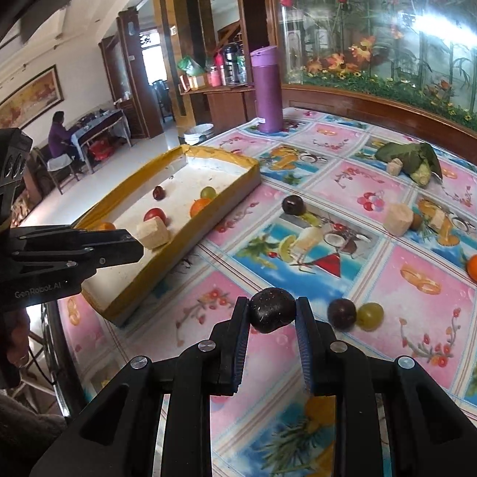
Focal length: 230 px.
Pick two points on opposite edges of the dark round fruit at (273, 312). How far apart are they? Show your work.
True size ~ 2.3 cm
Edges: (262, 289), (280, 327)
Size in the image = sqrt((280 - 262)**2 + (327 - 289)**2) = 42 px
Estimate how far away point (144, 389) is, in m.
0.05
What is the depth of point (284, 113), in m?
0.59
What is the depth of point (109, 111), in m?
2.56
